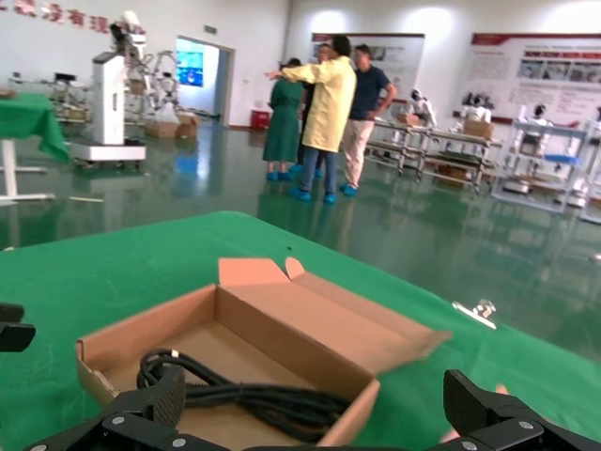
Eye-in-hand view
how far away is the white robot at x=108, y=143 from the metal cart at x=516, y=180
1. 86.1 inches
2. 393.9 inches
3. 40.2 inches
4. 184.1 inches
4. 184.1 inches
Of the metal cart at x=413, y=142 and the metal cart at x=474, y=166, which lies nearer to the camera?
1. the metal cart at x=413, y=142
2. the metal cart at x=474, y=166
2. the metal cart at x=474, y=166
